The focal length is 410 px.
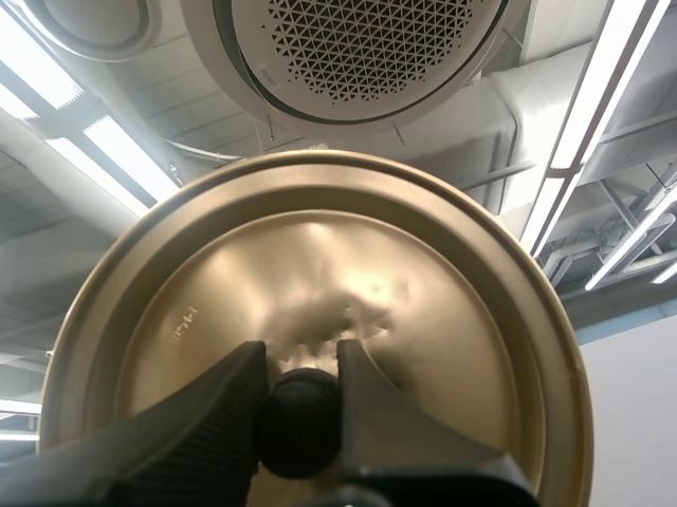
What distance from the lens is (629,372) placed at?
507 mm

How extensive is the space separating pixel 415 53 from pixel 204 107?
1464 millimetres

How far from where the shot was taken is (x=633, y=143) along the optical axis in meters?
2.023

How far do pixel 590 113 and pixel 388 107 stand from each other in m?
0.863

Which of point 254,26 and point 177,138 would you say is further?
point 177,138

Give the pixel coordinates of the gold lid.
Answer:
(316, 275)

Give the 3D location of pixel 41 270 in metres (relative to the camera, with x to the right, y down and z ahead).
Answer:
(-1.720, 0.105, 2.300)

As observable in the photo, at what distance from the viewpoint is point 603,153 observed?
2036 mm

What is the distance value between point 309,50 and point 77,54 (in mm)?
618

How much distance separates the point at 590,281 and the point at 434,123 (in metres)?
3.339

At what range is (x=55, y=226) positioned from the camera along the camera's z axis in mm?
2518

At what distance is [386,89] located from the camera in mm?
1343

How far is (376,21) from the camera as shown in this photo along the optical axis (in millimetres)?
1115

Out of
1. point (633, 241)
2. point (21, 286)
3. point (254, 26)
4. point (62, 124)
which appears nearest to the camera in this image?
point (254, 26)

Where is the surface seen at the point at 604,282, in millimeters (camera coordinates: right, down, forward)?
(2783, 326, 4392)

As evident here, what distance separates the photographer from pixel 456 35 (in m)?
1.222

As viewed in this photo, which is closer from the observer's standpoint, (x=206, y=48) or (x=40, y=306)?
(x=206, y=48)

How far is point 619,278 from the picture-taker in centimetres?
446.5
